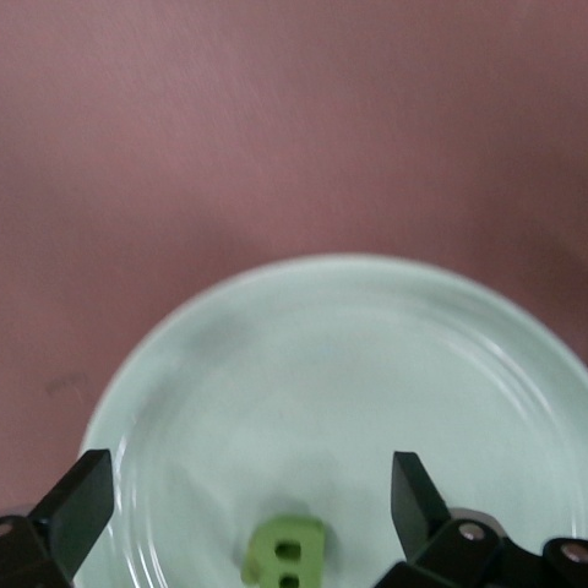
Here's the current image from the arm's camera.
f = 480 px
<question>If the end effector travels 2 in straight along where it's pointed, does it stop short of the green plate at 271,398? True or false?</question>
<answer>false</answer>
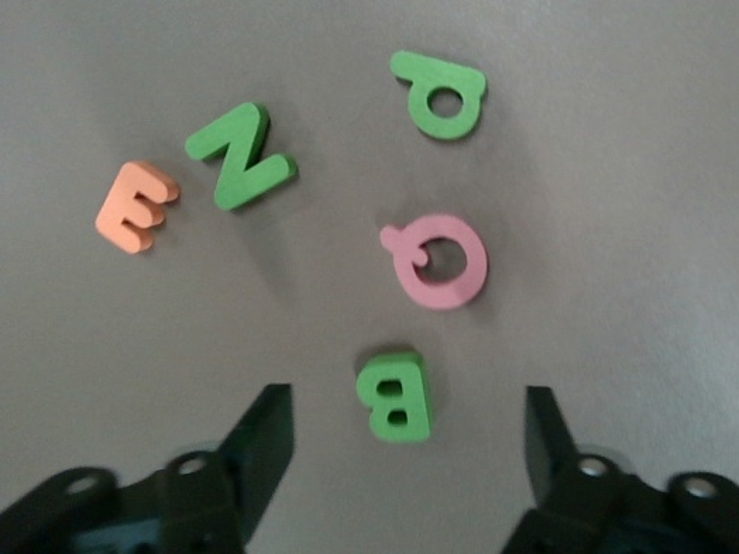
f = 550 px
<question>If the end effector travels 2.9 in straight along where it's pointed, does it stop short of the small green foam letter at 391,384? True or false?</question>
<answer>false</answer>
